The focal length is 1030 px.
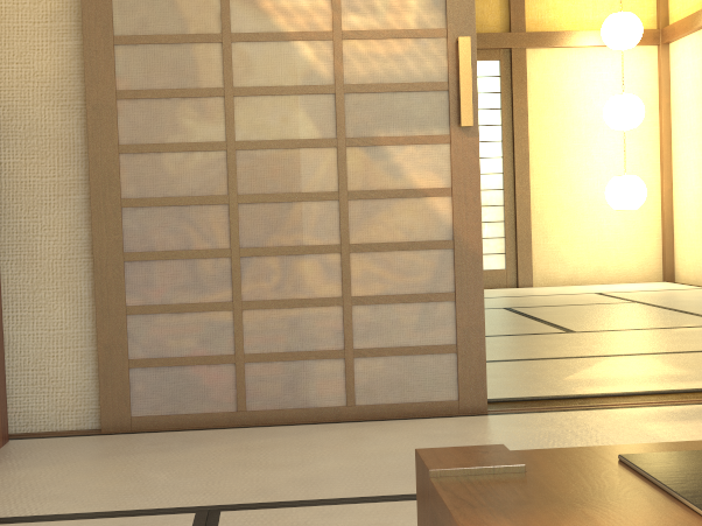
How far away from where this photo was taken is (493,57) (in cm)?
959

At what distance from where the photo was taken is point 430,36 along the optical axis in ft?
11.6

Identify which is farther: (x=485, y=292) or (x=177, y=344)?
(x=485, y=292)

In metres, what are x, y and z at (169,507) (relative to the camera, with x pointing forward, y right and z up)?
(2.51, -0.44, -0.59)

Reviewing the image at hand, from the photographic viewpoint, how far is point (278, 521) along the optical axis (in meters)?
2.36

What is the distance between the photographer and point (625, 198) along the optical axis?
356 inches

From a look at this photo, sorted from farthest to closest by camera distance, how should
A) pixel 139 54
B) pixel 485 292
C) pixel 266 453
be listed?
1. pixel 485 292
2. pixel 139 54
3. pixel 266 453

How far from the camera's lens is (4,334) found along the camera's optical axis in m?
3.56

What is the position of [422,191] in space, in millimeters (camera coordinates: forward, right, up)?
(3542, 246, 244)

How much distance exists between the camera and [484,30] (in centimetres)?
958

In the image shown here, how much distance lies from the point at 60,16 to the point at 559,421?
2.16 m

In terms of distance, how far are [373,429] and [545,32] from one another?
697 centimetres

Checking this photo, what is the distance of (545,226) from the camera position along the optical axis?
970 centimetres

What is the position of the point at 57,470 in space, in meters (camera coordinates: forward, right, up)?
(2.95, -0.83, -0.59)

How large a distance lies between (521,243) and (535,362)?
4.99 meters

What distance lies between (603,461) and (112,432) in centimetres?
238

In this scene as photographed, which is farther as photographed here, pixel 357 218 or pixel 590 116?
pixel 590 116

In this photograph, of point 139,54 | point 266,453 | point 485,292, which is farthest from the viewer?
point 485,292

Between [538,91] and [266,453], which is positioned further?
[538,91]

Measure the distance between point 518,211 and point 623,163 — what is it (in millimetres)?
1111

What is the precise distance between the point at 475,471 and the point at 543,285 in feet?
28.0

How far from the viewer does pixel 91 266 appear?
11.7ft

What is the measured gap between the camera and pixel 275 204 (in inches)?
138
